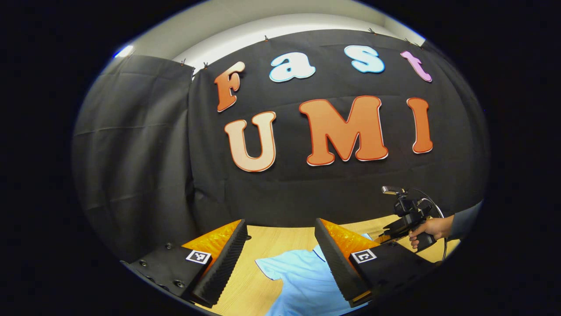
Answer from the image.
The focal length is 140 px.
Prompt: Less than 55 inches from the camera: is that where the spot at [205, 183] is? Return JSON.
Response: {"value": true}

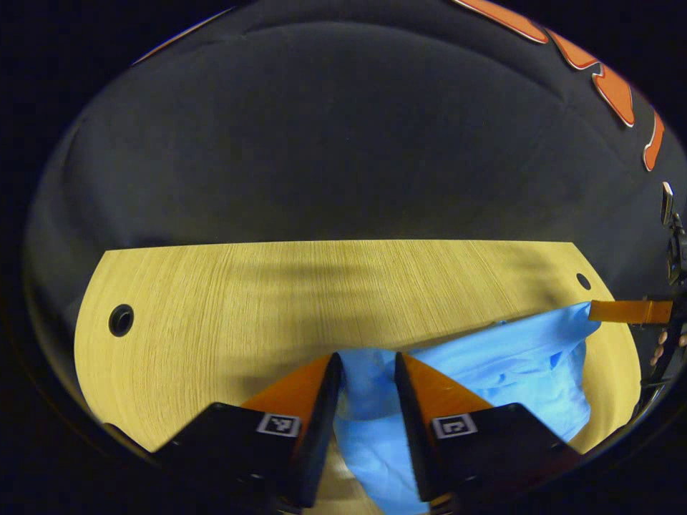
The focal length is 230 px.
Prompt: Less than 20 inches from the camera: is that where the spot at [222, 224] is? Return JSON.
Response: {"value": true}

